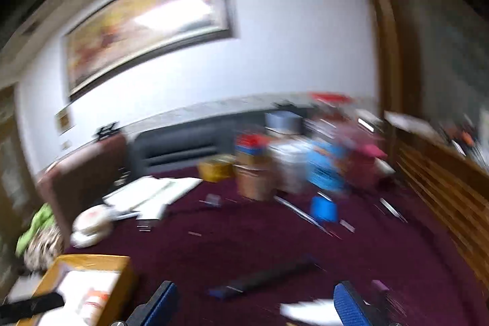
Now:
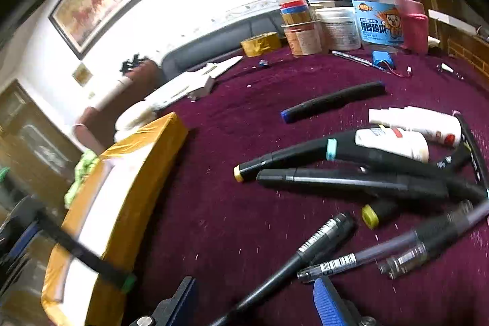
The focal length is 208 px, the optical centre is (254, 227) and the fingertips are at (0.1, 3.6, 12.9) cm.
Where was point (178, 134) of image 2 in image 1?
[129, 281]
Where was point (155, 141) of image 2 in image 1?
[108, 285]
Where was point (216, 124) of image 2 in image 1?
[163, 278]
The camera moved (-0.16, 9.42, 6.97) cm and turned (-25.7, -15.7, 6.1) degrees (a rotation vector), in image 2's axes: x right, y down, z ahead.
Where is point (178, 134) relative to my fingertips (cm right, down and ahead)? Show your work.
In image 1: (129, 281)
Lens distortion: too large to triangulate
Estimated depth ≈ 25.7 cm
Right of the camera ≈ -10.7 cm
Down from the camera ≈ -13.1 cm
From the fingertips = (right, down, depth) - fingertips = (-10.7, -13.1, 25.7) - (0.1, 3.6, 12.9) = (-10.8, -16.7, 12.8) cm
Between the fingers? no
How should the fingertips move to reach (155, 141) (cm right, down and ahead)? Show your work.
In image 1: (108, 285)
Lens distortion: too large to triangulate
Estimated depth ≈ 22.1 cm
Right of the camera ≈ -12.2 cm
Down from the camera ≈ -10.6 cm
From the fingertips = (right, down, depth) - fingertips = (-12.2, -10.6, 22.1) - (0.1, 3.6, 12.9) = (-12.3, -14.2, 9.2) cm
Between the fingers? no
